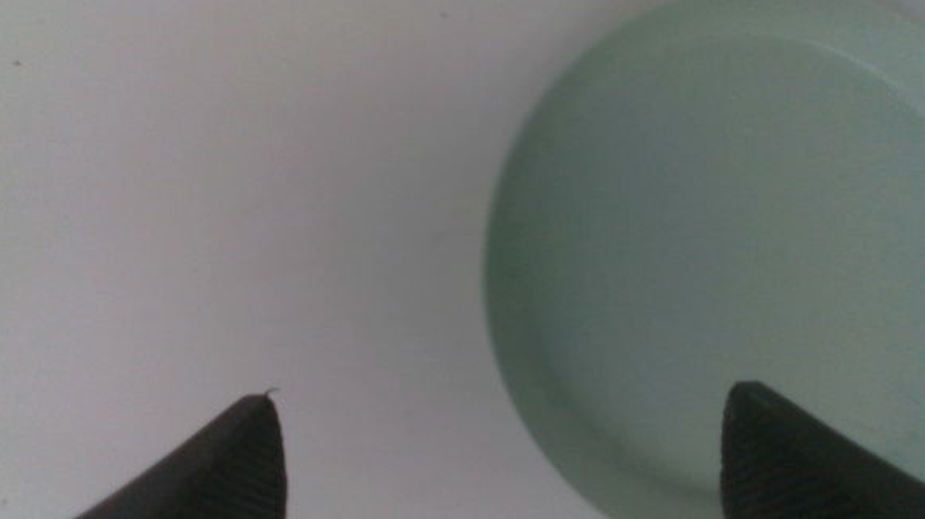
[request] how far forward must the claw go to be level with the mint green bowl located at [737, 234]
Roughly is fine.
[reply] About 5 in along the axis.
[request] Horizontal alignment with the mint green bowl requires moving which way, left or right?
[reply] I'd say right.
